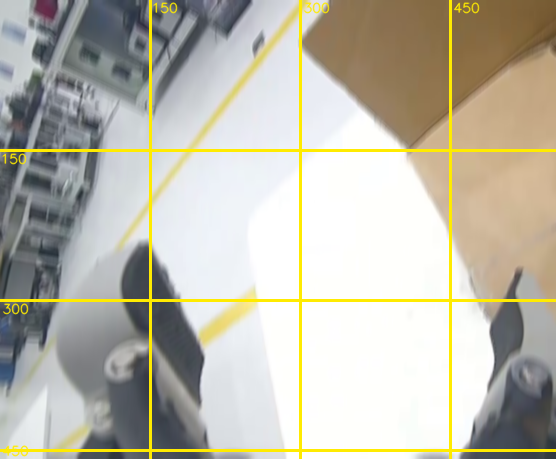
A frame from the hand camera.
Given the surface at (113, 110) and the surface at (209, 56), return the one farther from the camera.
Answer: Of the surface at (113, 110) and the surface at (209, 56), the one with the larger depth is the surface at (113, 110).
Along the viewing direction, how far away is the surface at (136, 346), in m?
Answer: The depth at the surface at (136, 346) is 0.09m.
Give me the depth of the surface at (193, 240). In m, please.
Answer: The surface at (193, 240) lies at roughly 2.28m from the camera.
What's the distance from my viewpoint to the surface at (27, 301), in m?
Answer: By my estimate, the surface at (27, 301) is 4.64m from the camera.
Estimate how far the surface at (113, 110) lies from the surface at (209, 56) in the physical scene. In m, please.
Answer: Taking depth into account, the surface at (209, 56) and the surface at (113, 110) are 2.58m apart.
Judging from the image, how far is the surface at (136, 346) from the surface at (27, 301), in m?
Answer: The segment joining the surface at (136, 346) and the surface at (27, 301) has a length of 5.55m.
